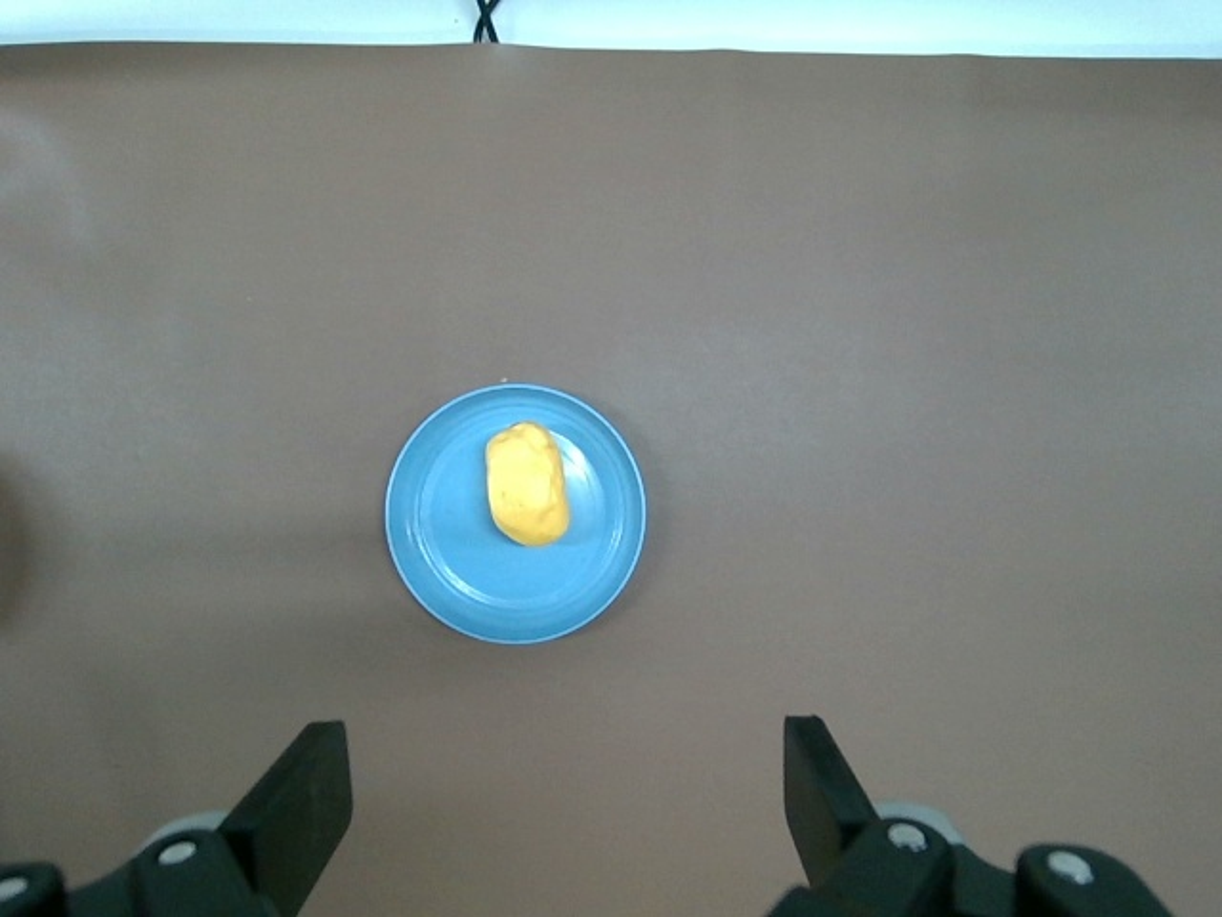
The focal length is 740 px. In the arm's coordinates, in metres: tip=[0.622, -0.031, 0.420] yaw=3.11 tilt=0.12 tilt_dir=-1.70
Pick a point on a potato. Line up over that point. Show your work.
Potato: pixel (524, 484)
Going straight down, the gripper lands at: (591, 541)
Offset right in the image ≈ -0.047 m
Offset up in the image ≈ 0.047 m
Image right, in the arm's axes = (cos(yaw), sin(yaw)) = (cos(3.11), sin(3.11)) = (-1.000, 0.032)
Image up, in the arm's axes = (-sin(yaw), cos(yaw)) = (-0.032, -1.000)
Move = offset right × image right + offset up × image up = -0.047 × (-1.000, 0.032) + 0.047 × (-0.032, -1.000) = (0.045, -0.049) m
Target = tip + move = (0.622, -0.031) + (0.045, -0.049) = (0.667, -0.080) m
Length of the move = √(0.045² + (-0.049)²) = 0.067 m
Lined up before the move (within 0.02 m)? 0.067 ≥ 0.02, so no
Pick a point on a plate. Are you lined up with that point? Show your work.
Plate: pixel (436, 556)
Going straight down, the gripper lands at: (591, 541)
Offset right in the image ≈ -0.121 m
Offset up in the image ≈ -0.009 m
Image right, in the arm's axes = (cos(yaw), sin(yaw)) = (cos(3.11), sin(3.11)) = (-1.000, 0.032)
Image up, in the arm's axes = (-sin(yaw), cos(yaw)) = (-0.032, -1.000)
Move = offset right × image right + offset up × image up = -0.121 × (-1.000, 0.032) + (-0.009) × (-0.032, -1.000) = (0.121, 0.005) m
Target = tip + move = (0.622, -0.031) + (0.121, 0.005) = (0.743, -0.026) m
Length of the move = √(0.121² + 0.005²) = 0.121 m
Lined up (within 0.02 m)? 0.121 ≥ 0.02, so no
